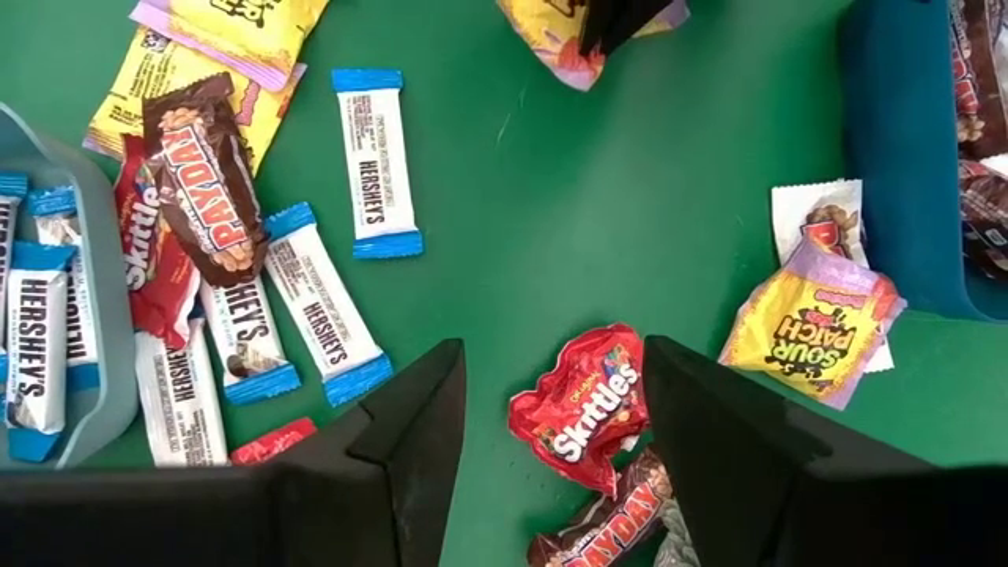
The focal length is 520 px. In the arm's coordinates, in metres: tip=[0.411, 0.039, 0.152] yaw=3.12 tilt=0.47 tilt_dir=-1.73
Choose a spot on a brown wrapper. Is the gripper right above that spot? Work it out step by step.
Brown wrapper: pixel (197, 163)
Spot straight below the gripper: (501, 351)
Gap right in the image ≈ -0.134 m
Gap up in the image ≈ 0.080 m
Image right, in the arm's axes = (cos(yaw), sin(yaw)) = (cos(3.12), sin(3.12)) = (-1.000, 0.022)
Image up, in the arm's axes = (-sin(yaw), cos(yaw)) = (-0.022, -1.000)
Move = gap right · image right + gap up · image up = -0.134 · (-1.000, 0.022) + 0.080 · (-0.022, -1.000) = (0.132, -0.083) m
Goal = tip + move = (0.411, 0.039) + (0.132, -0.083) = (0.543, -0.044) m
Length of the move = √(0.132² + (-0.083)²) = 0.156 m
Lined up (within 0.02 m)? 0.156 ≥ 0.02, so no
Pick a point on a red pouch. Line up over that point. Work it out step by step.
Red pouch: pixel (575, 418)
Spot straight below the gripper: (501, 351)
Gap right in the image ≈ 0.034 m
Gap up in the image ≈ -0.031 m
Image right, in the arm's axes = (cos(yaw), sin(yaw)) = (cos(3.12), sin(3.12)) = (-1.000, 0.022)
Image up, in the arm's axes = (-sin(yaw), cos(yaw)) = (-0.022, -1.000)
Move = gap right · image right + gap up · image up = 0.034 · (-1.000, 0.022) + (-0.031) · (-0.022, -1.000) = (-0.033, 0.032) m
Goal = tip + move = (0.411, 0.039) + (-0.033, 0.032) = (0.378, 0.071) m
Length of the move = √((-0.033)² + 0.032²) = 0.046 m
Lined up before moving (within 0.02 m)? 0.046 ≥ 0.02, so no
